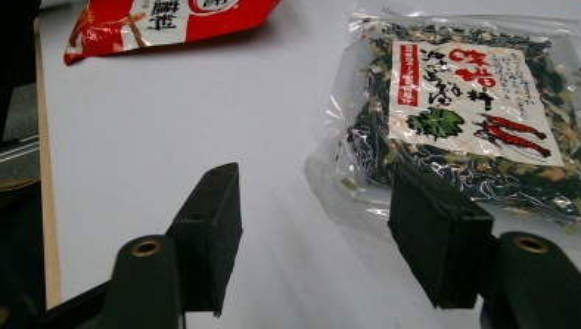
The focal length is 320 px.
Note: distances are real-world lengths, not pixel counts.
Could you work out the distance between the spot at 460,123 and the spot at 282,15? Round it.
approx. 0.22 meters
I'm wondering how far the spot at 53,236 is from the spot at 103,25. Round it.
approx. 0.20 meters
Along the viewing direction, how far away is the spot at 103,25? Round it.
approx. 0.29 meters
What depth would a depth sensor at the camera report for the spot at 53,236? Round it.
approx. 0.19 meters
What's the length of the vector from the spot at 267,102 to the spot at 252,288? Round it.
approx. 0.14 meters
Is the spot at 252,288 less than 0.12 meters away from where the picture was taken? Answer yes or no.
no
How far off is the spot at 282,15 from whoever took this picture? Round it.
approx. 0.33 meters
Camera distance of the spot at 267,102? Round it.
approx. 0.25 meters
